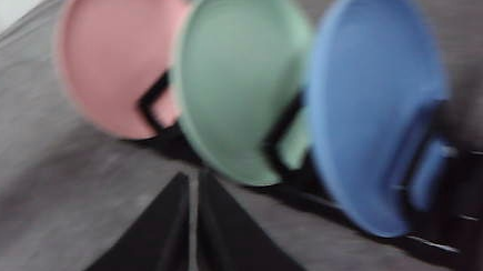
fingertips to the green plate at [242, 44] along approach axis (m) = 0.363
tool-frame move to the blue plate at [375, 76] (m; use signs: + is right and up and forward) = [0.158, -0.089, 0.294]
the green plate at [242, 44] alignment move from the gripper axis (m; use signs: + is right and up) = [0.051, -0.085]
